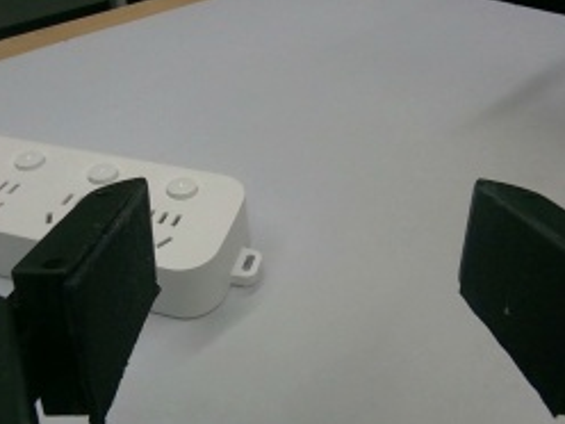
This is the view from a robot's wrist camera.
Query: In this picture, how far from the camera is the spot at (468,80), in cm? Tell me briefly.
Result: In camera coordinates, the spot at (468,80) has a depth of 40.9 centimetres.
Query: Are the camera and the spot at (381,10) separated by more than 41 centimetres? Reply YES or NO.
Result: YES
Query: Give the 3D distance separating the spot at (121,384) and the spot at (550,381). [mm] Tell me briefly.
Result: The spot at (121,384) and the spot at (550,381) are 159 millimetres apart.
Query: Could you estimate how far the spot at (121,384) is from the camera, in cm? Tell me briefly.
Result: The distance from the camera to the spot at (121,384) is 19.1 centimetres.
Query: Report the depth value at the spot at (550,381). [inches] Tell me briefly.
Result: The camera sees the spot at (550,381) at a depth of 3.2 inches.
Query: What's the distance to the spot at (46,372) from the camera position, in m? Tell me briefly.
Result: The depth of the spot at (46,372) is 0.075 metres.
